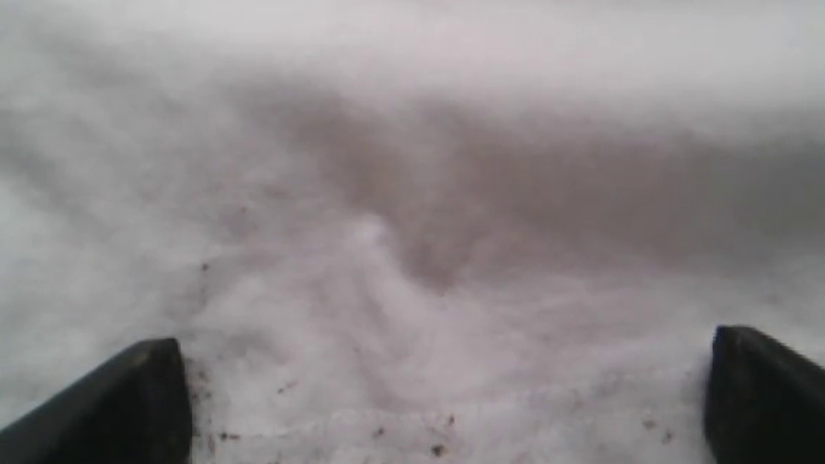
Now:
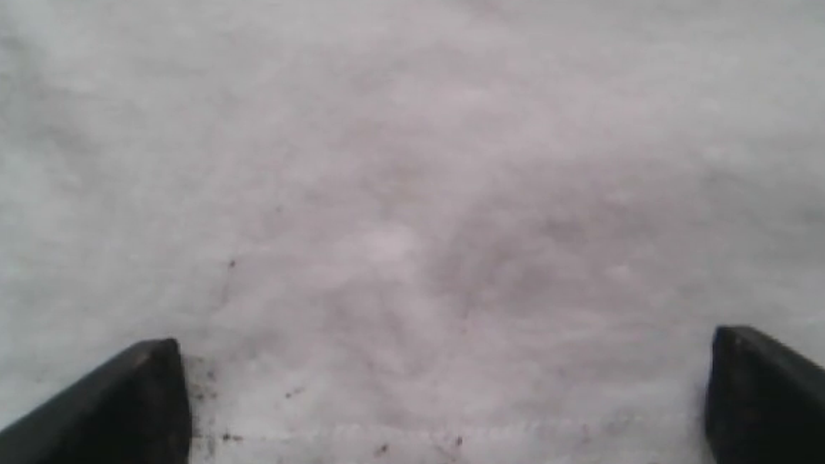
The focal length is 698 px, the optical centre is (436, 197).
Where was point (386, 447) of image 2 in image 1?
[382, 430]
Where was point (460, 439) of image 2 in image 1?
[452, 417]
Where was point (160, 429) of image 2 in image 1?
on the gripper
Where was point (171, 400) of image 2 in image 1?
on the gripper
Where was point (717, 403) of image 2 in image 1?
on the gripper
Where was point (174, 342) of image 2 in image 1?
on the gripper
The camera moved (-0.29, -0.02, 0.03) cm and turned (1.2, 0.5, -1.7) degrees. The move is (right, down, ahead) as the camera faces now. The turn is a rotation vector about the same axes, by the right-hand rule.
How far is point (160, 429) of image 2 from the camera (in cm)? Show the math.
Same point in image 1: it moves with the camera, so can't triangulate
Estimated depth: about 10.9 cm
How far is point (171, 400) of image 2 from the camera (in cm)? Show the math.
Same point in image 1: it moves with the camera, so can't triangulate
Estimated depth: about 11.3 cm
